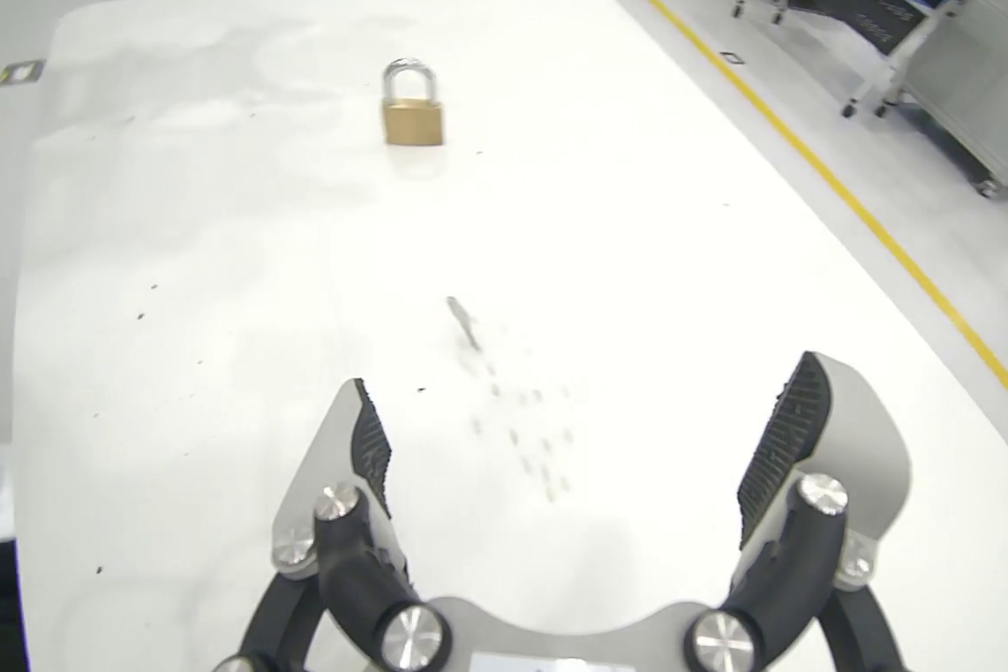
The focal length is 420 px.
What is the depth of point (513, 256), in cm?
29.3
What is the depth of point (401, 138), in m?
0.322
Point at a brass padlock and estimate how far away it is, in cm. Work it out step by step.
Pixel: (415, 122)
Opposite edges: (382, 101), (438, 101)
Apparent size = 438 - 382 = 56 px
Actual size ≈ 4.1 cm
Distance from the camera = focal length × actual size / apparent size = 420 × 4.1 / 56 = 30.7 cm
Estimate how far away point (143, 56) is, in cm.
33.1
